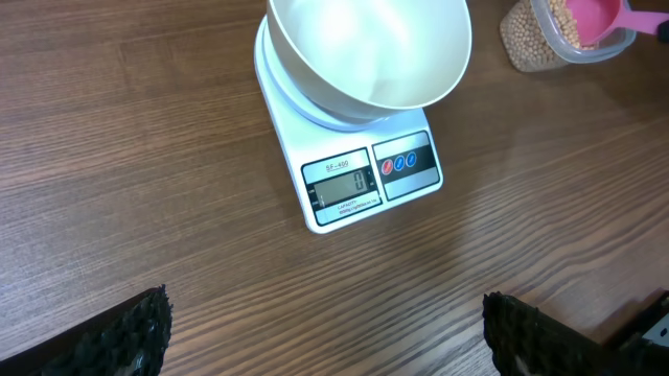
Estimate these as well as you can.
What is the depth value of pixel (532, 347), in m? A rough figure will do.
0.08 meters
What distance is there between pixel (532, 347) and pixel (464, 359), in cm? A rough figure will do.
30 centimeters
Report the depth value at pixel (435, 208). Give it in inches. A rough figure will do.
14 inches
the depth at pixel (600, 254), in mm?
435 millimeters
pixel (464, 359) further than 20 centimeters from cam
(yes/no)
yes
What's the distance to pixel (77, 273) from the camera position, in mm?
238 millimeters
